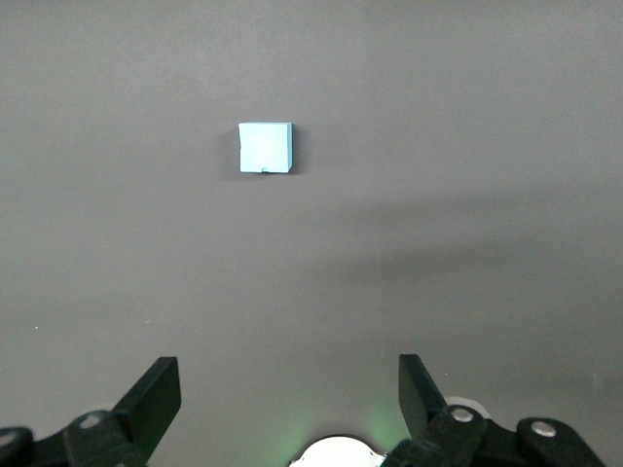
**Question:** Grasp planning: width of the light blue block at <265, 141>?
**Answer:** 6.4 cm

**Question:** camera to the light blue block at <265, 141> distance pls
**Answer:** 47.5 cm

